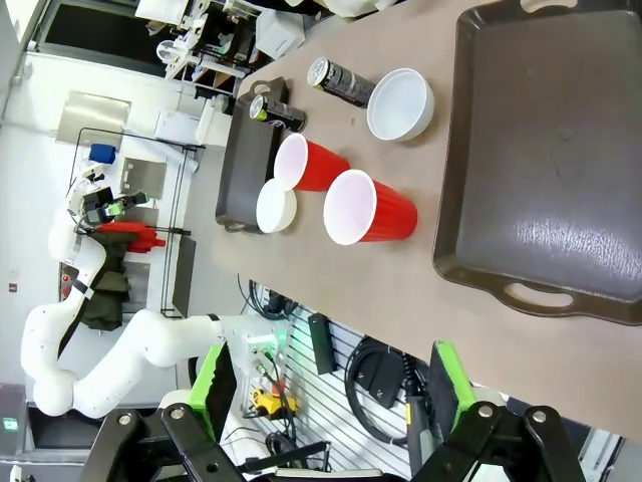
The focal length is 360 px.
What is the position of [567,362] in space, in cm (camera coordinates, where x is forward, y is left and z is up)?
(32.2, -26.8, -12.4)

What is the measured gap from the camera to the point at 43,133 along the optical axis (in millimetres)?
2943

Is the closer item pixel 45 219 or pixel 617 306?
pixel 617 306

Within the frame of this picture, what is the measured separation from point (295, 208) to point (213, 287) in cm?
288.5

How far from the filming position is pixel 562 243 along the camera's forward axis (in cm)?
33.9

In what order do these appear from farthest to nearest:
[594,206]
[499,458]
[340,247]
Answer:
[340,247]
[594,206]
[499,458]

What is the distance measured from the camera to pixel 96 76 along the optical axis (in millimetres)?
3091

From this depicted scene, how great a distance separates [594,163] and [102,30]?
438.3cm

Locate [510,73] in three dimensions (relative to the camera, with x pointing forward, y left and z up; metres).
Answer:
(0.392, -0.245, 0.228)

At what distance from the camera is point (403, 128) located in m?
0.538

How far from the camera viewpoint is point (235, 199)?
999 mm

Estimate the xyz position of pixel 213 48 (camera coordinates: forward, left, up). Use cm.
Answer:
(245.2, 84.6, 155.3)

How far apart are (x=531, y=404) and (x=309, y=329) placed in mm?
635

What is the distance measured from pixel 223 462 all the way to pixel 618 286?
1.269ft

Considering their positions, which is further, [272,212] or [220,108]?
[220,108]

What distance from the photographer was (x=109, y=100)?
3255mm

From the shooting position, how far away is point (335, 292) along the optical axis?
2.085 ft

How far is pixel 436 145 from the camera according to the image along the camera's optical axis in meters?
0.489

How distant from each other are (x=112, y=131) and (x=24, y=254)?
68.32 inches

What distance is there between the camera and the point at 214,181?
359.6cm

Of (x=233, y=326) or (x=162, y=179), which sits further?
(x=162, y=179)

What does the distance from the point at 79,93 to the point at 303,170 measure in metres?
3.892

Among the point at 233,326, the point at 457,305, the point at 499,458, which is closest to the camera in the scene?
the point at 499,458
